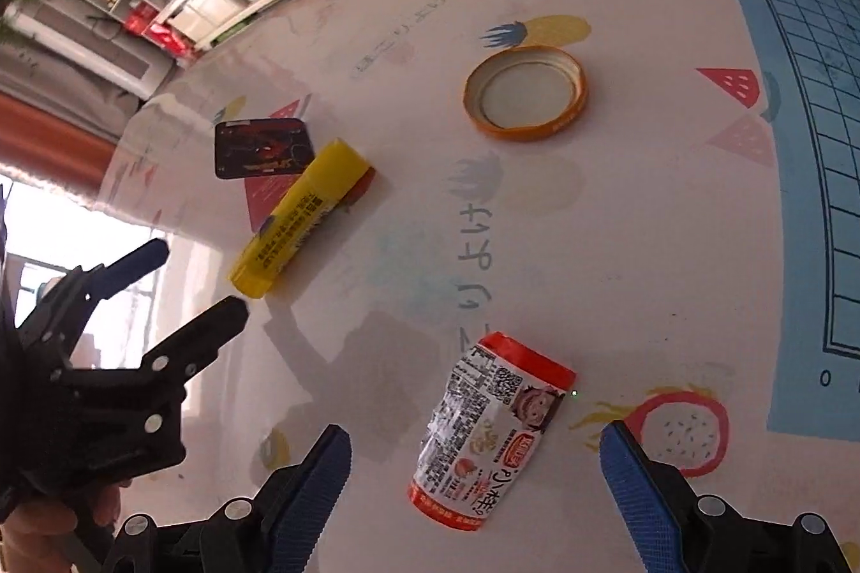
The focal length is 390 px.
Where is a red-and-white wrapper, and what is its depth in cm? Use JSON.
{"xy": [489, 431], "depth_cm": 13.4}
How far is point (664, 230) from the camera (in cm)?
13.7
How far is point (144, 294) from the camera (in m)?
0.277
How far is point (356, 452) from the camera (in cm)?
16.9
